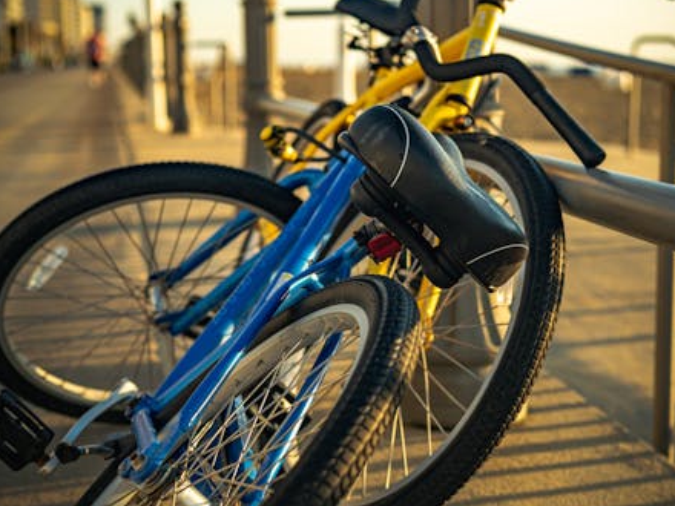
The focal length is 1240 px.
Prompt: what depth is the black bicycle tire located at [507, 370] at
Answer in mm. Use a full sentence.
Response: In this image, the depth of the black bicycle tire located at [507, 370] is roughly 1738 mm.

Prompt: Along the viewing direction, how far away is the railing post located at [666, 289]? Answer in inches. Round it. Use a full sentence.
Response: Measured from the camera, the railing post located at [666, 289] is 93 in away.

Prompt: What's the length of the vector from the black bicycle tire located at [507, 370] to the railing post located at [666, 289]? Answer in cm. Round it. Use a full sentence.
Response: The distance from the black bicycle tire located at [507, 370] to the railing post located at [666, 289] is 74 cm.

